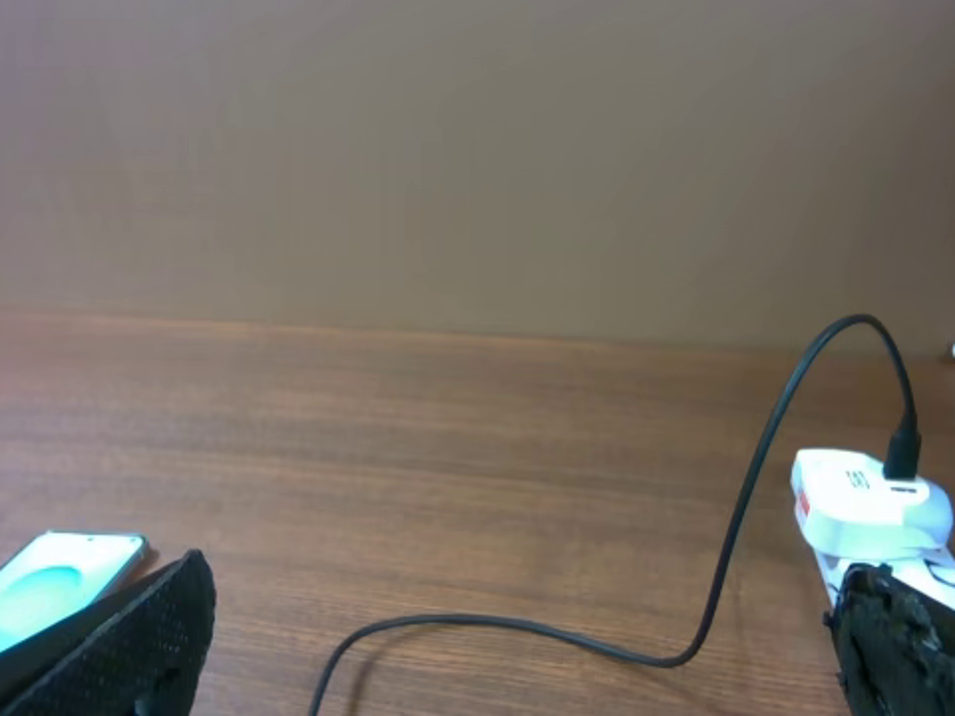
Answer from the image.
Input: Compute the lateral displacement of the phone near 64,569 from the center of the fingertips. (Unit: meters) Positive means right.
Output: -0.249
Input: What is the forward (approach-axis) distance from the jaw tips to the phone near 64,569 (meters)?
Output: 0.191
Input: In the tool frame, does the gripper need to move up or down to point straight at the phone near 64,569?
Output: down
